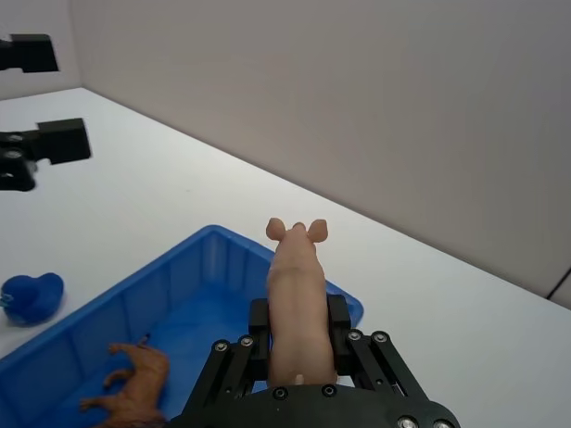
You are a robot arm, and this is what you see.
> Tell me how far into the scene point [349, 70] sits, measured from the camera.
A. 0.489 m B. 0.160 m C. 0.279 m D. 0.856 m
A
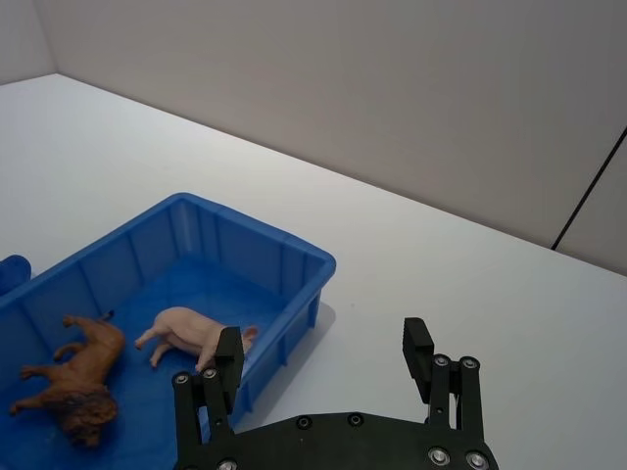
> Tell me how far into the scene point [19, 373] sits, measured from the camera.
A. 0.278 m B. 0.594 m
A
